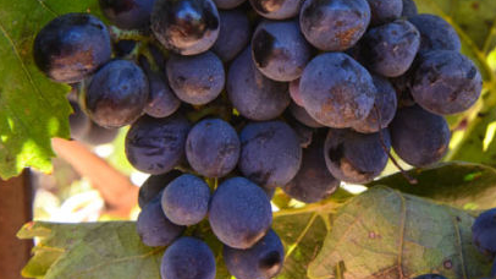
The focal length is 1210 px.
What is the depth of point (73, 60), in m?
0.301
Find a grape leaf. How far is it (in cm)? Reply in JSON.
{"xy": [1, 45], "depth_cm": 32.0}
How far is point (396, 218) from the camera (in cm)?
33.1
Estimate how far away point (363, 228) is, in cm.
32.9
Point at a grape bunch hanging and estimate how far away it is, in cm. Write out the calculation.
Position in the image: (253, 69)
Edges: (37, 54), (480, 80)
Apparent span = √((480 - 37)² + (80 - 54)²) = 444 px
Actual span ≈ 11.6 cm
Depth = focal length · actual span / apparent span = 1210 · 11.6 / 444 = 31.6 cm
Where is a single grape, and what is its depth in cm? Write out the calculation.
Position in the image: (71, 47)
Edges: (36, 63), (109, 32)
Apparent span = √((109 - 36)² + (63 - 32)²) = 79 px
Actual span ≈ 2.0 cm
Depth = focal length · actual span / apparent span = 1210 · 2.0 / 79 = 30.6 cm
